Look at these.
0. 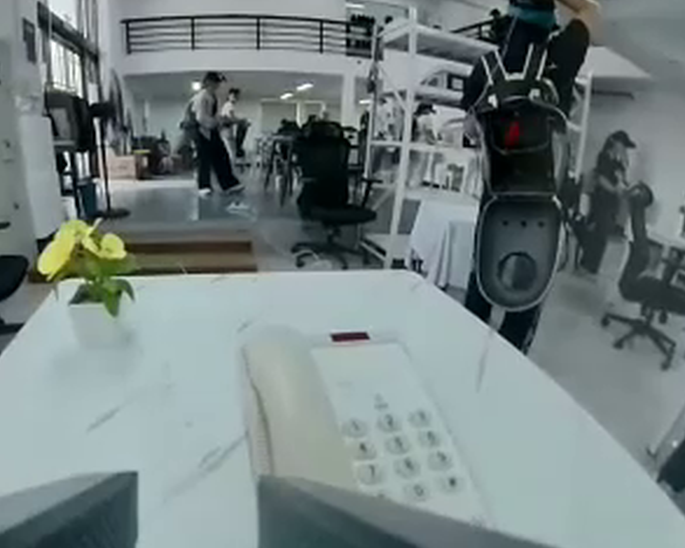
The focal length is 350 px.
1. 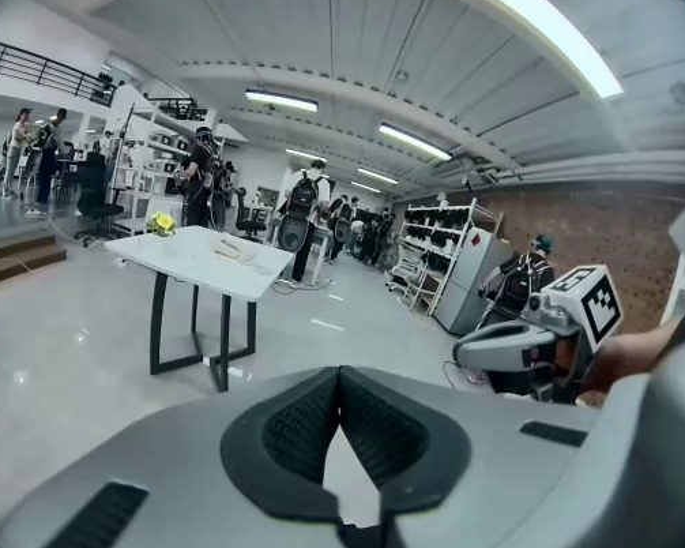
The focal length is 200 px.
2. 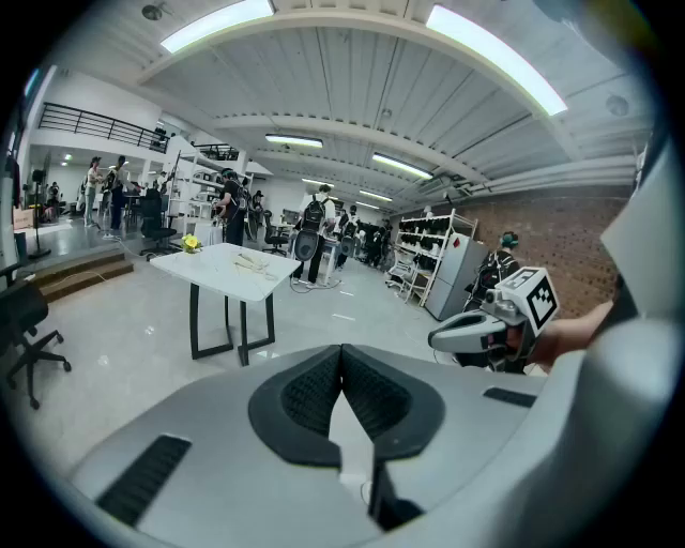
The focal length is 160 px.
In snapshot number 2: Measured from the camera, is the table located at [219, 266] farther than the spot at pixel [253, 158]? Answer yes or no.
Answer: no
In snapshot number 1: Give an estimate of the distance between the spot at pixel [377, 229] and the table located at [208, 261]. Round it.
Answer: 461 cm
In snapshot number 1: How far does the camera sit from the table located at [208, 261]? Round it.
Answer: 75 cm
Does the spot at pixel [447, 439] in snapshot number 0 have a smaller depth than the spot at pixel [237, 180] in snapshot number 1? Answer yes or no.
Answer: yes
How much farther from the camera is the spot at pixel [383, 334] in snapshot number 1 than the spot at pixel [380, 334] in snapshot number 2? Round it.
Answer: 36 cm
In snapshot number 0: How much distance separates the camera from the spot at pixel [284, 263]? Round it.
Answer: 283 cm
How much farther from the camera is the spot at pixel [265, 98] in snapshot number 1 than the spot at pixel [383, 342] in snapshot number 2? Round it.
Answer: 74 cm
